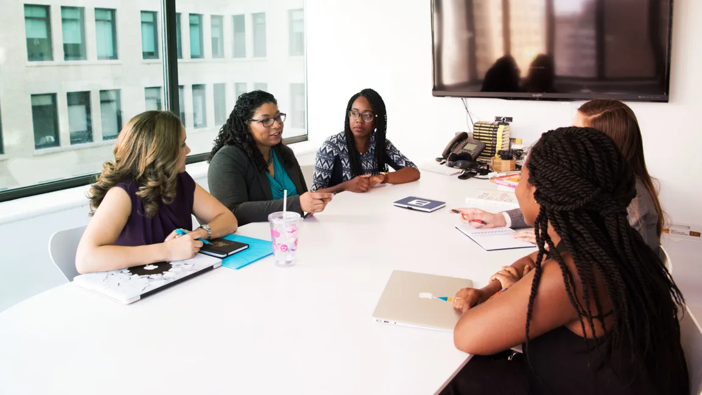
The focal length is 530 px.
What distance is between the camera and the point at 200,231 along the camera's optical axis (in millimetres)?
1676

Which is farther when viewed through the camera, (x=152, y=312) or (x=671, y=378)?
(x=152, y=312)

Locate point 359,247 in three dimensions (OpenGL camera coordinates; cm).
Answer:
(3, -16, -175)

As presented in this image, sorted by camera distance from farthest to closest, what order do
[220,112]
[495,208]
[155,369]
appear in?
[220,112]
[495,208]
[155,369]

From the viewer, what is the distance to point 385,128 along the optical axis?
3.05 meters

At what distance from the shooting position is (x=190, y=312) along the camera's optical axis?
1.27 meters

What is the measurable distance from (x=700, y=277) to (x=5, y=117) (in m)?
3.94

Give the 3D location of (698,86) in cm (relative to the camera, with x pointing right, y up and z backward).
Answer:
(196, 62, -301)

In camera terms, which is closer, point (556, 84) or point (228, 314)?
point (228, 314)

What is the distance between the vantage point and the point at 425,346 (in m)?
1.14

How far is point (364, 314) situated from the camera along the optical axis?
127 cm

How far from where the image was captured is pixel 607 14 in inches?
126

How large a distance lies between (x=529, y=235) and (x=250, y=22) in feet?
10.9

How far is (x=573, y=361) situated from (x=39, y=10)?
10.1ft

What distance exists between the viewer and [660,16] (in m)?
3.01

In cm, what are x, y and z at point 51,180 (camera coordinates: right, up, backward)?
(-170, 10, -303)

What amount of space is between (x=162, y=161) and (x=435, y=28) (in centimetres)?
269

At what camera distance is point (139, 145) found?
172cm

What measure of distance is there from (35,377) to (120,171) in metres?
0.81

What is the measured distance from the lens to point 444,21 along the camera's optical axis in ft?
12.5

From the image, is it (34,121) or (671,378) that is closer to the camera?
(671,378)

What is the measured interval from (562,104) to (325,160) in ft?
5.50

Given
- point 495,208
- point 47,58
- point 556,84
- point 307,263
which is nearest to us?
point 307,263
